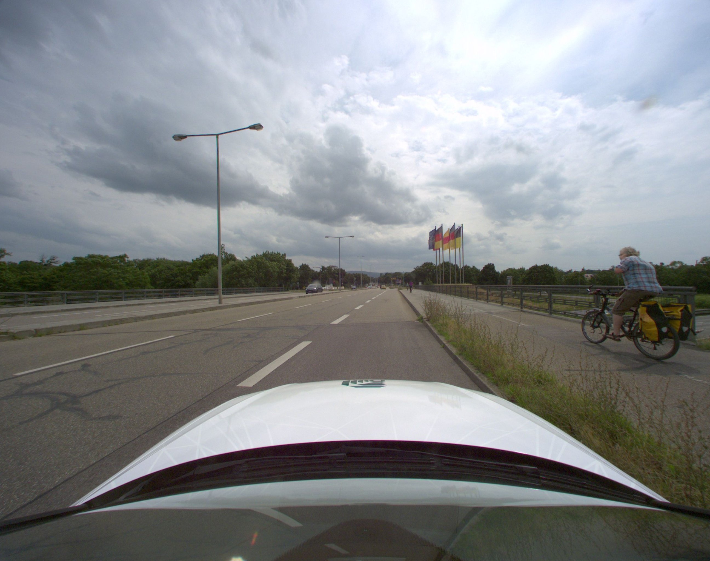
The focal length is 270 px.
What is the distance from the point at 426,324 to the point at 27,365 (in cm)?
940

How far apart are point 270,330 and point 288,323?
1.49 m

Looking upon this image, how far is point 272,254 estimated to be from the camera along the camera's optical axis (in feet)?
214

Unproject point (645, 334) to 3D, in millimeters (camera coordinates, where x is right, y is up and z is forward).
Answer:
(4764, -920, 4428)

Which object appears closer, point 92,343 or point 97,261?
point 92,343

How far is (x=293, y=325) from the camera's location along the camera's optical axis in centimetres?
954

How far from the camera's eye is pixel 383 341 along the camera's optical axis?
6862 millimetres

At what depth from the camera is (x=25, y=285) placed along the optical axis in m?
68.9

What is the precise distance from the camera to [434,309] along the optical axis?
867 cm

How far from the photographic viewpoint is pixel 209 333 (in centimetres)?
787

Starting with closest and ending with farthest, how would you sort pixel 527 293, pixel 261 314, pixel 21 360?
pixel 21 360 → pixel 527 293 → pixel 261 314

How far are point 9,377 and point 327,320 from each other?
7807 mm

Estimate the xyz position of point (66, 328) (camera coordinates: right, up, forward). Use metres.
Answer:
(-8.54, -1.41, 7.72)

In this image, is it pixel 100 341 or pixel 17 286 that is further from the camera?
pixel 17 286

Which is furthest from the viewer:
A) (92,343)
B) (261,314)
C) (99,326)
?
(261,314)

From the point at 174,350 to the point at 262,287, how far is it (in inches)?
2041

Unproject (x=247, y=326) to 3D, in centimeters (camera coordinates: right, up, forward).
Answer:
(-385, -160, 911)

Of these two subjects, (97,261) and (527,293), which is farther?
(97,261)

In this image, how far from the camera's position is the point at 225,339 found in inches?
275

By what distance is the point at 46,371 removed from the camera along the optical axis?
442 centimetres

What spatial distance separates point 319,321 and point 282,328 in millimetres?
1846

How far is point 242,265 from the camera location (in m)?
52.6

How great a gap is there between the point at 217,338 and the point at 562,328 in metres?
9.30
